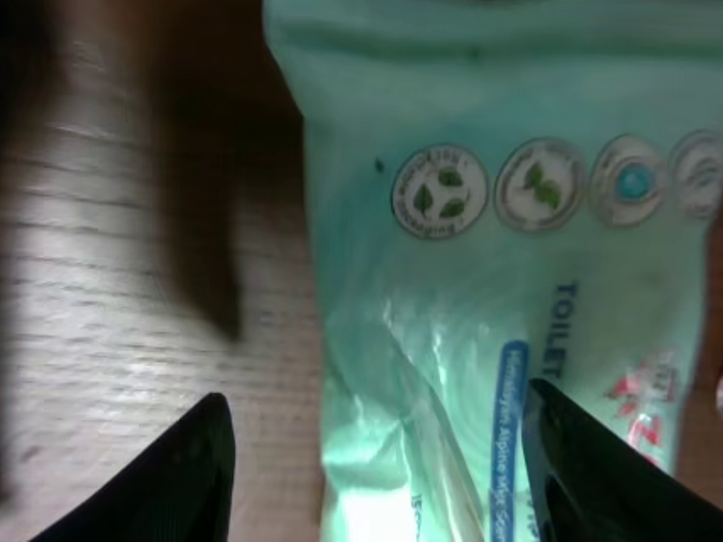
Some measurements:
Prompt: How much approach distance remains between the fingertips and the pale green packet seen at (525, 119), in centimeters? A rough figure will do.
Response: 3

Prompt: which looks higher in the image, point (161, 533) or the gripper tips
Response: the gripper tips

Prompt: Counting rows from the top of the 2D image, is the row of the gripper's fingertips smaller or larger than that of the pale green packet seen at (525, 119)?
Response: larger

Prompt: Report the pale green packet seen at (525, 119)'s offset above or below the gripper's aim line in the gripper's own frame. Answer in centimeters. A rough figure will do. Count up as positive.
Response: 5

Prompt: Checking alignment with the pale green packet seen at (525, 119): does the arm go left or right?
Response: right

